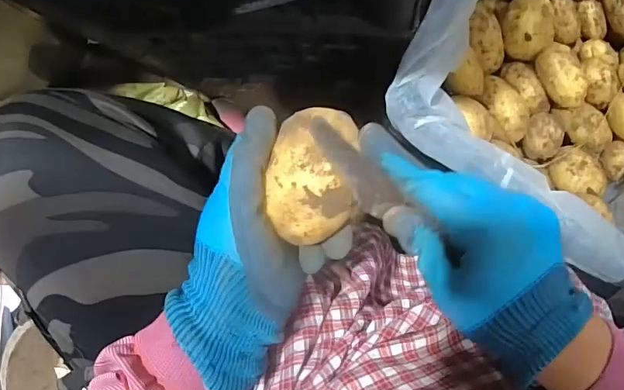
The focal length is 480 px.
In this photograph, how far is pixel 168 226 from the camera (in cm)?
30.9

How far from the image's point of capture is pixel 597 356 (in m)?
0.224

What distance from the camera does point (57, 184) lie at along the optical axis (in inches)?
10.48

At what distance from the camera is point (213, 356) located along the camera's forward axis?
0.257 m

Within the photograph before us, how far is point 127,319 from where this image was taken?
0.944 feet

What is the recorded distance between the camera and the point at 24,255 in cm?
26.9

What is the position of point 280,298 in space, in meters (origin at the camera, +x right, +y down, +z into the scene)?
(-0.019, 0.061, 0.280)

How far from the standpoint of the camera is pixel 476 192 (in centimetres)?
24.9

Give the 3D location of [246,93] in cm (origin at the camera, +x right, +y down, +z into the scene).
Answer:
(-9.6, -15.5, 70.6)

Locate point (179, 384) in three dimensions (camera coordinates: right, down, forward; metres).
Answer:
(-0.080, 0.111, 0.261)

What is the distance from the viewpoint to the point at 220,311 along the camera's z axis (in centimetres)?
25.9

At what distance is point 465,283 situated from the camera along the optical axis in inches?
9.51
